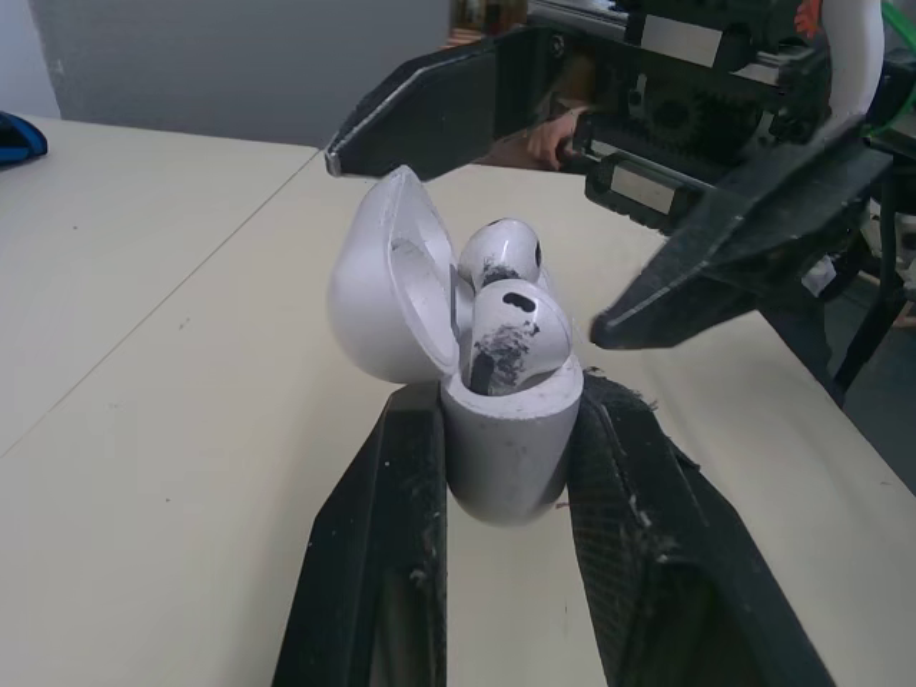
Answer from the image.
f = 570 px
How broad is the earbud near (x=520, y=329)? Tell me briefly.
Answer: Approximately 1.4 centimeters.
